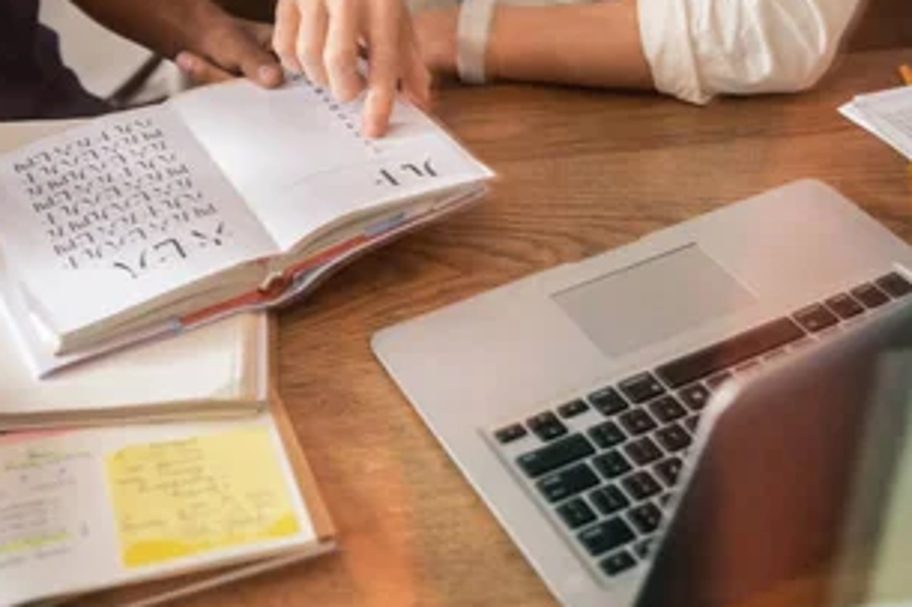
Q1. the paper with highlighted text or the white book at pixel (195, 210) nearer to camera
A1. The paper with highlighted text.

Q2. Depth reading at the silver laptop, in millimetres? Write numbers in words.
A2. One thousand twenty-one millimetres.

